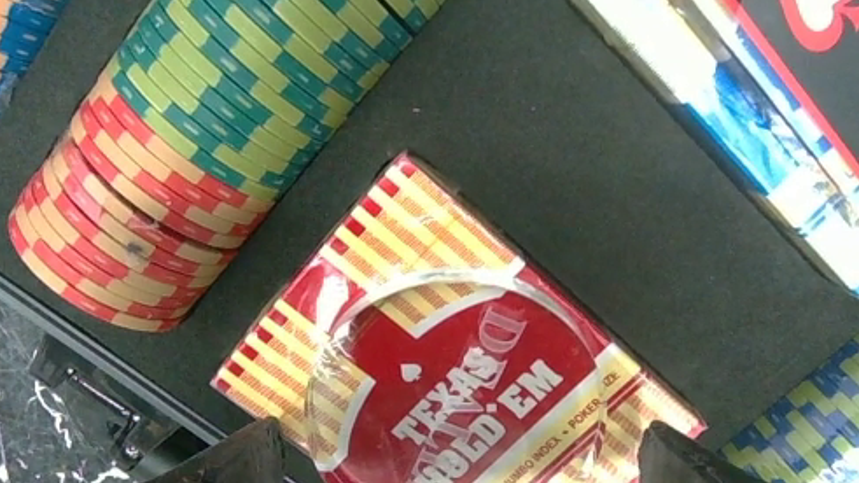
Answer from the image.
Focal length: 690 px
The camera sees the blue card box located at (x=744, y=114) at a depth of 127 millimetres.
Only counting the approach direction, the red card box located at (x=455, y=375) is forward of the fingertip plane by 9 millimetres.
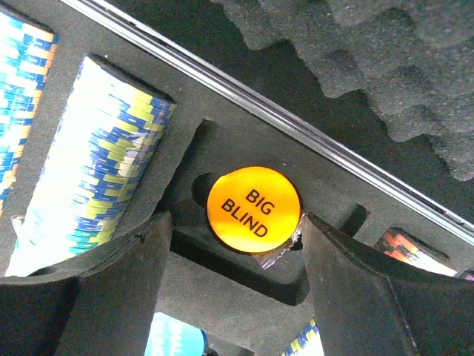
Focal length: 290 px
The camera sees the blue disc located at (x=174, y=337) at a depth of 183 millimetres.
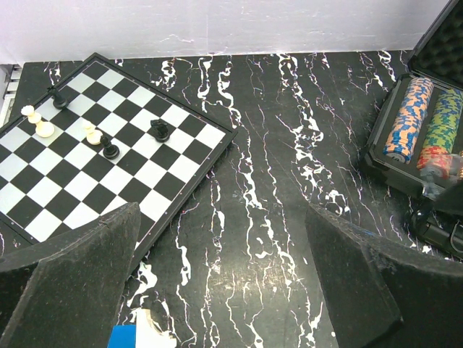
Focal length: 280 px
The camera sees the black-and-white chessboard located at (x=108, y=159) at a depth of 431 millimetres.
